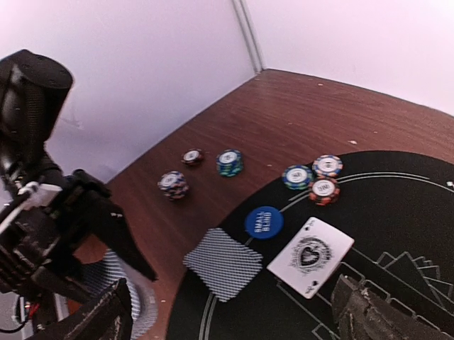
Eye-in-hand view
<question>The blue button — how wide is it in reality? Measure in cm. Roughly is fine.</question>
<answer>5</answer>
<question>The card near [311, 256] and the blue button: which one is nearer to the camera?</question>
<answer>card</answer>
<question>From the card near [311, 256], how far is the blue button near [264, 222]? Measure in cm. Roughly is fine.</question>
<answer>8</answer>
